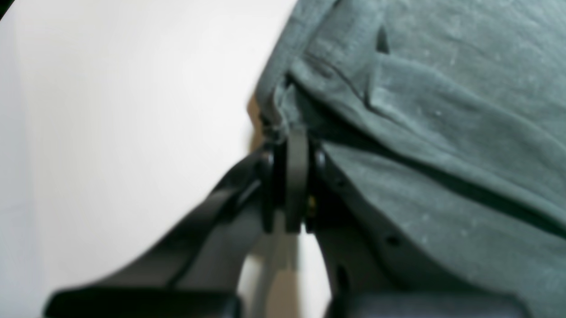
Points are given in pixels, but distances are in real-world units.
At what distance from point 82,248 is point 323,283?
4.18 inches

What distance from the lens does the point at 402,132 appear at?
0.438ft

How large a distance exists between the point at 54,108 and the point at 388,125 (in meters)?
0.167

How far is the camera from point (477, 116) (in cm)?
13.8

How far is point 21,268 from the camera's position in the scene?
10.0 centimetres

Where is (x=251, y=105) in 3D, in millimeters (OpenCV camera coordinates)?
(-16, -27, 128)

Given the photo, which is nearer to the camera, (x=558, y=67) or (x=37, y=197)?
(x=37, y=197)

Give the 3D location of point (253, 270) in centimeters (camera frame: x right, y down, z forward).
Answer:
(-1.3, 5.1, 11.1)

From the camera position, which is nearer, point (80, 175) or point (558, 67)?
point (80, 175)

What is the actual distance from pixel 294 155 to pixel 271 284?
6.0 centimetres

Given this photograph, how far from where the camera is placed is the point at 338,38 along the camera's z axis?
0.134 metres

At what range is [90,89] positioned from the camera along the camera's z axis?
122 mm

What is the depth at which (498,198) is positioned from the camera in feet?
0.442

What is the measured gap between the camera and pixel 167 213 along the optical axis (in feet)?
0.362

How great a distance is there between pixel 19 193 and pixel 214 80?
0.100 m

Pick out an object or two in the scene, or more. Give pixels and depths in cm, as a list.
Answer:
- dark charcoal-grey cotton t-shirt (444, 109): 13.8 cm

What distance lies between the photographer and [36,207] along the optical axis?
0.349ft
